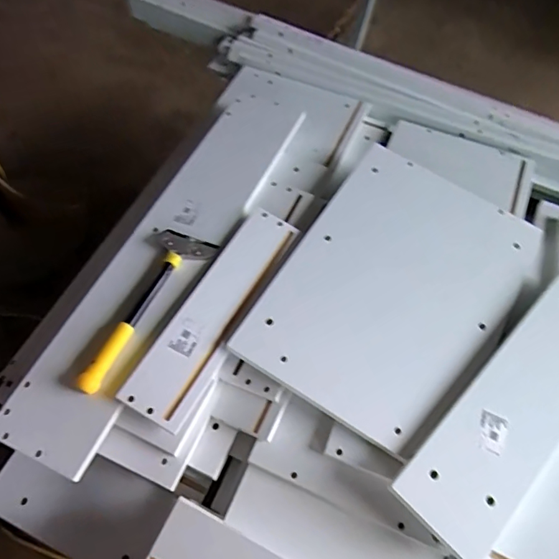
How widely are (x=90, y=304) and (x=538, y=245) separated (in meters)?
0.776

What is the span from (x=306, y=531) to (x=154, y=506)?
0.249 meters

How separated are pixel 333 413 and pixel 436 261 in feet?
1.098

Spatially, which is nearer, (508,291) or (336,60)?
(508,291)

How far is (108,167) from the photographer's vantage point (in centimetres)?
137.4

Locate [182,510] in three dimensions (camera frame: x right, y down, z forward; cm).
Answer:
(-12.7, 30.4, 60.8)

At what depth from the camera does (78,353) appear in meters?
0.675

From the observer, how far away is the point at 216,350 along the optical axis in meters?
0.704

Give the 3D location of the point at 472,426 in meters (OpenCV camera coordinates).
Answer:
(0.270, 0.206, 0.661)

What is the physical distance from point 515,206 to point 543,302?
0.255 metres

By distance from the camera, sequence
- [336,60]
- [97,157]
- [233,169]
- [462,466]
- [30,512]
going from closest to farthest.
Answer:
1. [462,466]
2. [30,512]
3. [233,169]
4. [336,60]
5. [97,157]

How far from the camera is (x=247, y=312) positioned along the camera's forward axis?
727 millimetres

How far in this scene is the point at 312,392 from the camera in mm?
689

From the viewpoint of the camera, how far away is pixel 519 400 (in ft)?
2.257

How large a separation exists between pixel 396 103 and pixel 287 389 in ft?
2.290

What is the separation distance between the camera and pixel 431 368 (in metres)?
0.722

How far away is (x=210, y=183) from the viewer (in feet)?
3.044

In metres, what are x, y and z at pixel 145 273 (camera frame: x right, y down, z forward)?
(-0.220, -0.010, 0.762)

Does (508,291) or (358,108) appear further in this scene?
(358,108)

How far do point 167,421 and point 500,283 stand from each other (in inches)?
23.23

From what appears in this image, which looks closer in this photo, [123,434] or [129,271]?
[123,434]

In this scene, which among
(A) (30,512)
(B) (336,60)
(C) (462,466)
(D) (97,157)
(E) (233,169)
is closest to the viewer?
(C) (462,466)

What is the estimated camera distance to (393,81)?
1.075m
